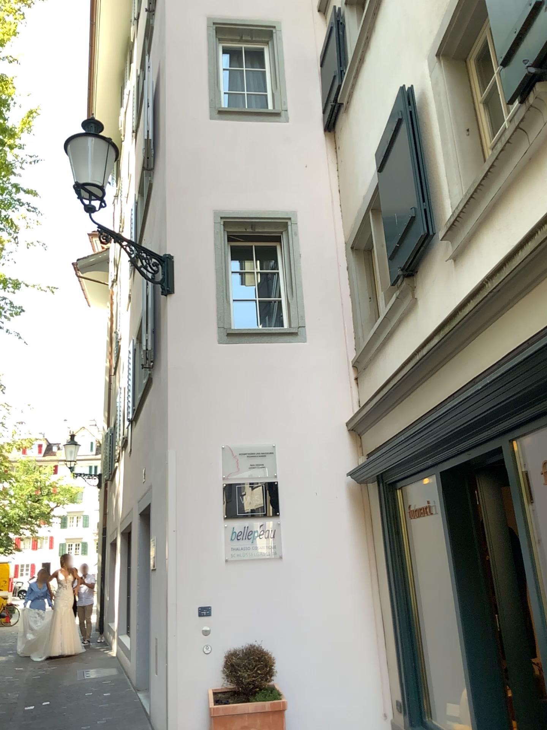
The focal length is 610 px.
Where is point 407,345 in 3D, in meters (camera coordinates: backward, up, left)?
(-4.23, 0.12, -0.93)

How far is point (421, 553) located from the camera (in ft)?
15.1

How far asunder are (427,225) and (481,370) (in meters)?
1.23

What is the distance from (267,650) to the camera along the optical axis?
4.64m

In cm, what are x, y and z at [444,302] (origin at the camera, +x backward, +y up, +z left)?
(-362, 36, -101)

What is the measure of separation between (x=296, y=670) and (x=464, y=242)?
3.38 metres

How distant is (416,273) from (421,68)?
1.35 m

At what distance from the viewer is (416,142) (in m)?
4.02

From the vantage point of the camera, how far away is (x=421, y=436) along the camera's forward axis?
11.6ft

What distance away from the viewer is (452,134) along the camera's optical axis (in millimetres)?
3691

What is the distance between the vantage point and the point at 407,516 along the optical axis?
4668 mm

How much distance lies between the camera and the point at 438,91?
385 cm

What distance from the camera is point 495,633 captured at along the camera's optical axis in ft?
12.3

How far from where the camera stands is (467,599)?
382cm

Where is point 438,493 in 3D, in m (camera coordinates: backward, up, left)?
(-4.10, -0.88, -1.11)
